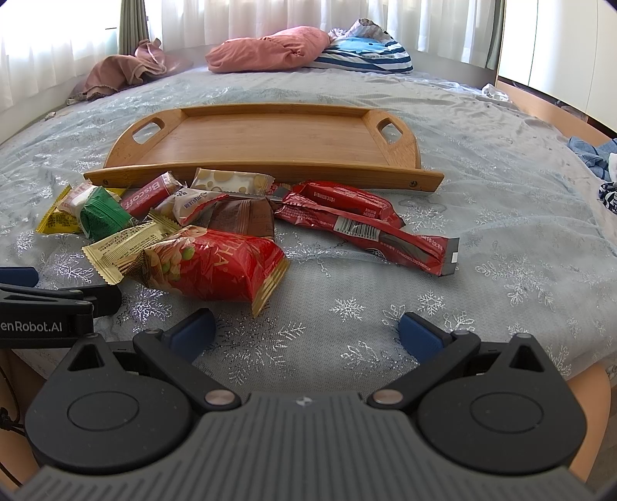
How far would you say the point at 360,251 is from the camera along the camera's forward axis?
0.19m

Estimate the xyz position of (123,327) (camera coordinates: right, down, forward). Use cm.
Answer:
(-10.6, 4.7, 13.9)

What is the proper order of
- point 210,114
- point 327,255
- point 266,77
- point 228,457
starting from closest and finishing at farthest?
1. point 228,457
2. point 327,255
3. point 210,114
4. point 266,77

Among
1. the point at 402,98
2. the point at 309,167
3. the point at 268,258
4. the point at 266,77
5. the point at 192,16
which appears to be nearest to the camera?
the point at 268,258

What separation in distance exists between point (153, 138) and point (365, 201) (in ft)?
1.00

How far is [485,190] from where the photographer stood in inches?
10.94

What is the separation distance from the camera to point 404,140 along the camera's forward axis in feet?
0.99

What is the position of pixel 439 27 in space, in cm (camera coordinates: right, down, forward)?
(78.4, -129.4, 118.9)

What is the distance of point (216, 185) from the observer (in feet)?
0.74

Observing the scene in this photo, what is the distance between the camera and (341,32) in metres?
1.21

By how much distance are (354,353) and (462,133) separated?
0.49 meters

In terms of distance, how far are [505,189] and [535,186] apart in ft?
0.28

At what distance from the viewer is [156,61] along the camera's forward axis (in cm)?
116.2

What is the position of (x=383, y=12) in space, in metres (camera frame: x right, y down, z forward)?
(0.443, -1.344, 1.204)

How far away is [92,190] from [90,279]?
0.283ft

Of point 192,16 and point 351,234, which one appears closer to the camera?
point 351,234

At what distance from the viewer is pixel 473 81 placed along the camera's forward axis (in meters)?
1.36

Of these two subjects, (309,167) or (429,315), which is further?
(309,167)

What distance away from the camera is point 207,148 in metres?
0.32

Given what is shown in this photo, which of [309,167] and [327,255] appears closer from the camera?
[327,255]

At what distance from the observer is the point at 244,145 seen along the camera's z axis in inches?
12.75

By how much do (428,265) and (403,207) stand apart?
0.281 feet

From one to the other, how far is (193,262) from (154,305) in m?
0.05
